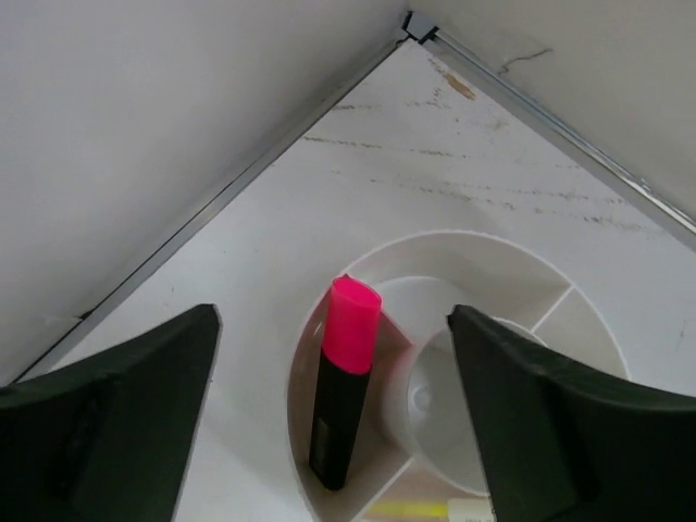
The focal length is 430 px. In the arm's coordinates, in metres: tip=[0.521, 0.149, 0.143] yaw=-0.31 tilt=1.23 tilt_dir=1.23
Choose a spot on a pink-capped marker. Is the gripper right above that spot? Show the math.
Pink-capped marker: at (353, 312)
Spot straight below the gripper: (330, 327)
Error right in the picture: about 0.008 m
Error up in the picture: about 0.005 m
Picture right, in the arm's axes = (cos(yaw), sin(yaw)) = (cos(-0.31), sin(-0.31)) = (0.952, -0.305)
Picture up, in the arm's axes = (-sin(yaw), cos(yaw)) = (0.305, 0.952)
Move = error right * picture right + error up * picture up = 0.008 * (0.952, -0.305) + 0.005 * (0.305, 0.952) = (0.009, 0.002) m
Goal = tip + move = (0.521, 0.149) + (0.009, 0.002) = (0.530, 0.151) m
Length of the move = sqrt(0.009^2 + 0.002^2) = 0.009 m
Lined up (within 0.02 m)? 0.009 < 0.02, so yes
